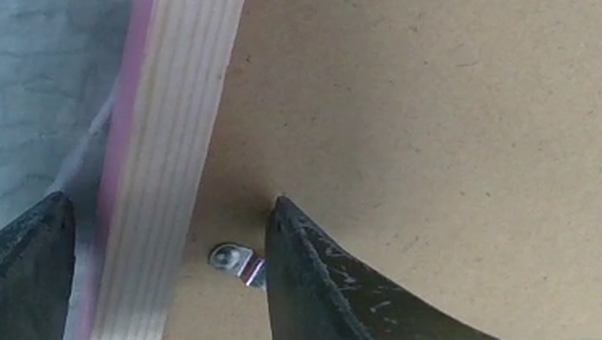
camera to pixel (251, 331) distance pls
[millimeters] Roughly is fine.

178

camera to pixel (575, 172) distance pls
[millimeters] Roughly is fine.

179

camera to pixel (581, 13) distance pls
[millimeters] Roughly is fine.

156

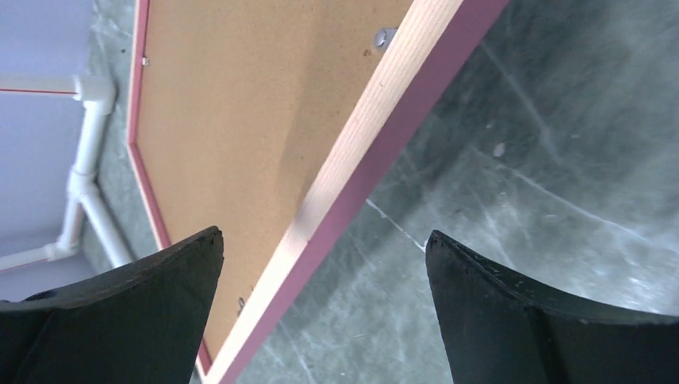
camera to pixel (171, 253) distance pls
[millimeters] Roughly is fine.

108

camera to pixel (264, 126) distance pls
[millimeters] Roughly is fine.

198

camera to pixel (226, 158) distance pls
[millimeters] Roughly is fine.

241

